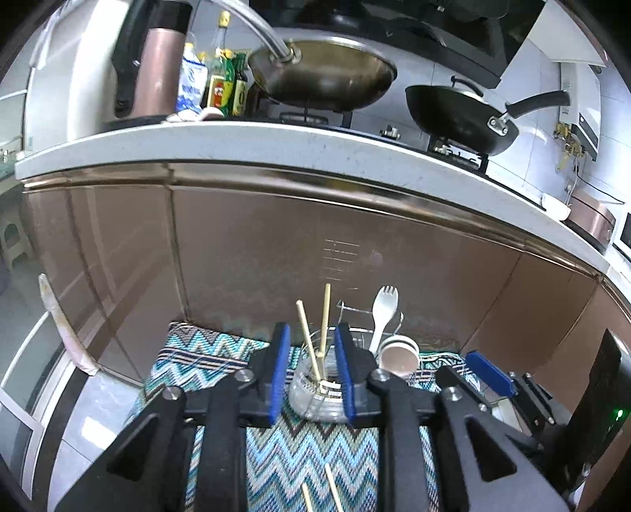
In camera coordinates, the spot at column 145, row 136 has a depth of 21.5 centimetres.
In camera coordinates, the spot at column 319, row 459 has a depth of 24.3 centimetres.
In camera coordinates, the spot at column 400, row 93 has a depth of 62.6 centimetres.
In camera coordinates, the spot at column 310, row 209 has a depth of 27.9 centimetres.
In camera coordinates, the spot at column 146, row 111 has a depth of 25.4 centimetres.
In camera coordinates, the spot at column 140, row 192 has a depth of 26.2 centimetres.
